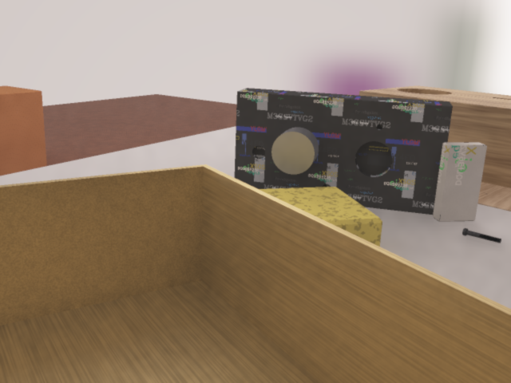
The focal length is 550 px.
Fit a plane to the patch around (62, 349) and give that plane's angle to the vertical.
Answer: 90 degrees
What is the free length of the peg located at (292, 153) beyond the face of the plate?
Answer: 0.8 inches
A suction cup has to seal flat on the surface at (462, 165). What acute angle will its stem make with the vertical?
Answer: 90 degrees
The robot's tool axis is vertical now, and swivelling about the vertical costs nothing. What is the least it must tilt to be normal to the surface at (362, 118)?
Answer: 90 degrees
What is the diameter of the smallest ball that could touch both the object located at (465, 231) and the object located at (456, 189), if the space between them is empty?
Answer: 0.9 inches
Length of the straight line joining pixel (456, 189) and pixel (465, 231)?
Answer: 1.3 inches
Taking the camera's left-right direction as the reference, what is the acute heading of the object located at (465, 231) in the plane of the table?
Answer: 40 degrees
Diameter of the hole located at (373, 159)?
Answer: 1.0 inches
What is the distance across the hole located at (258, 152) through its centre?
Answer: 0.4 inches
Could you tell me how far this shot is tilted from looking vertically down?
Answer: 74 degrees
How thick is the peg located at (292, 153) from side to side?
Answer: 1.2 inches
